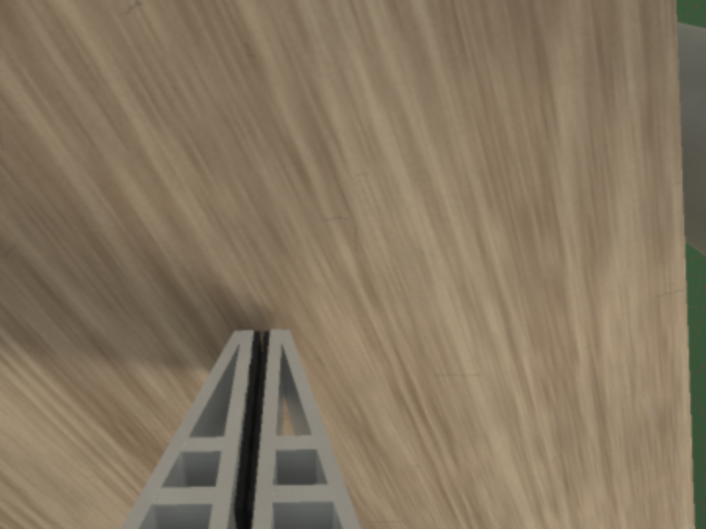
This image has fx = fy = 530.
The move that takes the tool tip to point (385, 280), in its own frame, is 1.1 inches to the right, 0.6 inches up and 0.3 inches forward.
I can touch point (503, 453) with my fingertips by moving 2.6 inches to the right, 2.0 inches down and 0.5 inches forward.
Along the gripper's pointing direction, point (583, 226) lies ahead of the fingertips by 0.6 inches.
Compared with the fingertips, point (583, 226) sits off to the side by 2.8 inches to the right.
In the gripper's frame, point (583, 226) sits relative to its pointing line, up or down, at 0.9 inches up.
